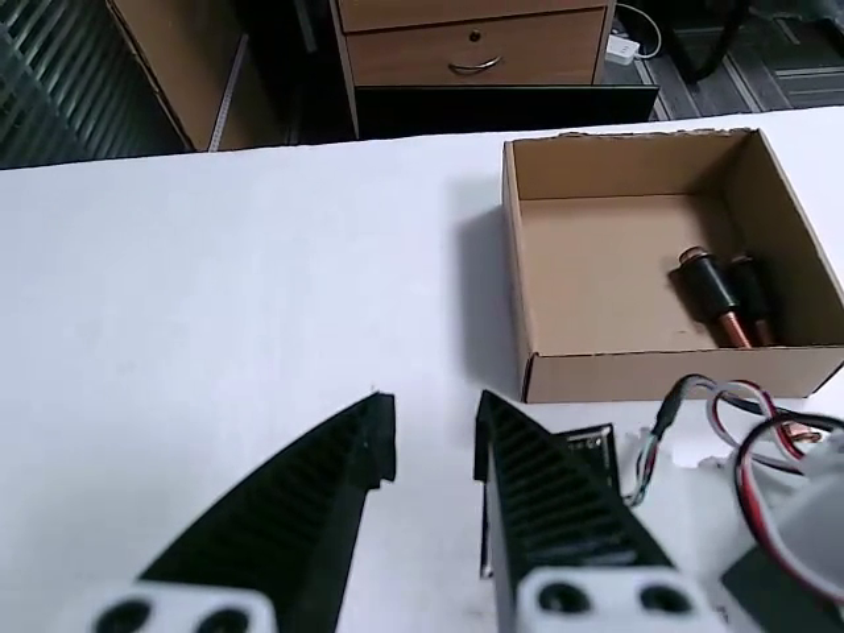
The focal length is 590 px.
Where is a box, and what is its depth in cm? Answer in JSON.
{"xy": [604, 210], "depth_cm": 39.4}
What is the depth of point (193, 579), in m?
0.079
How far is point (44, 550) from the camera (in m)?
0.291
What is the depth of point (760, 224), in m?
0.352
